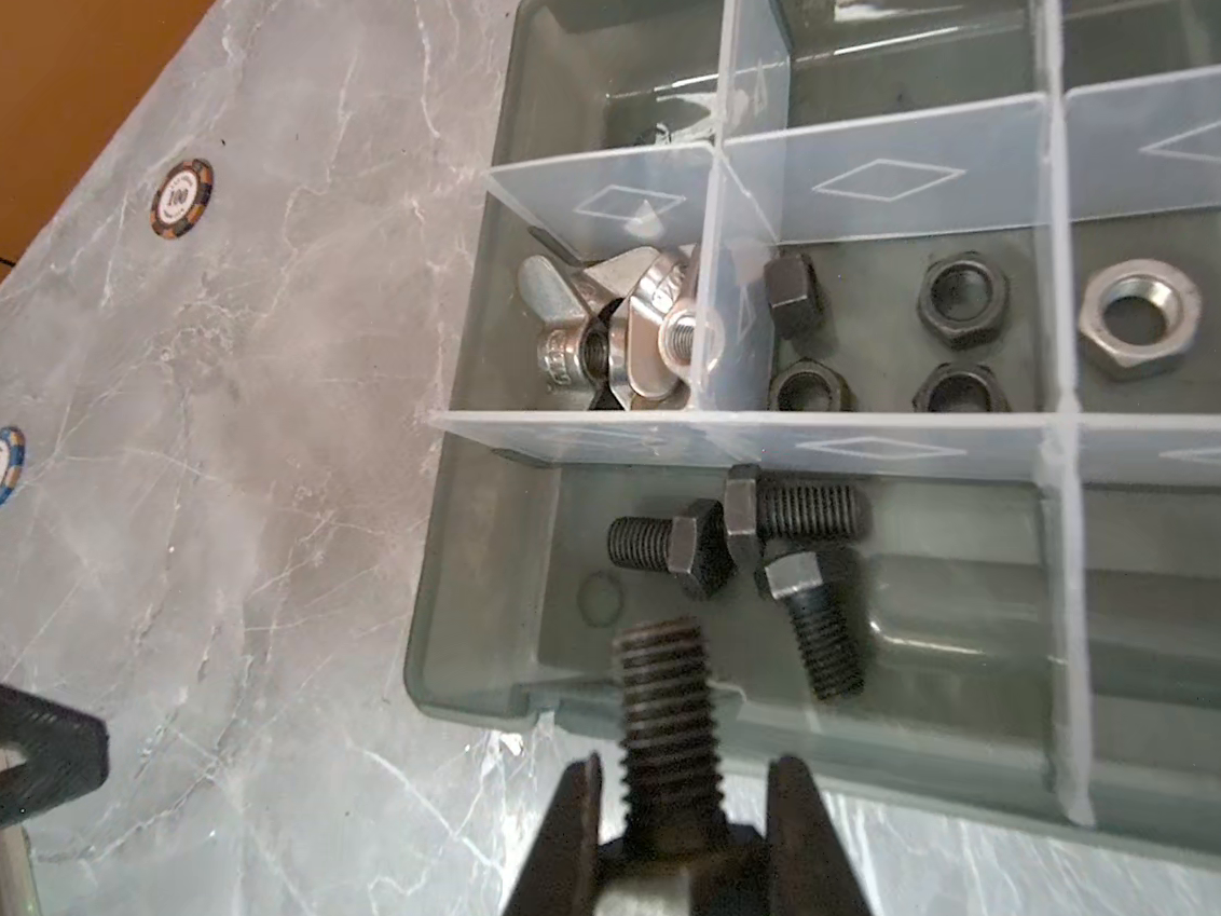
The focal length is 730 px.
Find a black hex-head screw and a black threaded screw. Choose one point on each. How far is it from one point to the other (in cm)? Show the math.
Black hex-head screw: pixel (662, 545), depth ≈ 19.2 cm
Black threaded screw: pixel (677, 823), depth ≈ 8.5 cm
Gap across the image ≈ 1.0 cm
Depth gap = 19.2 − 8.5 = 10.7 cm
Total distance = √(gap across the image² + depth gap²) = √(1.0² + 10.7²) = 10.7 cm
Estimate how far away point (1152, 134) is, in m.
0.152
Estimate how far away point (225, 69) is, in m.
0.375
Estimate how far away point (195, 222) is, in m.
0.350
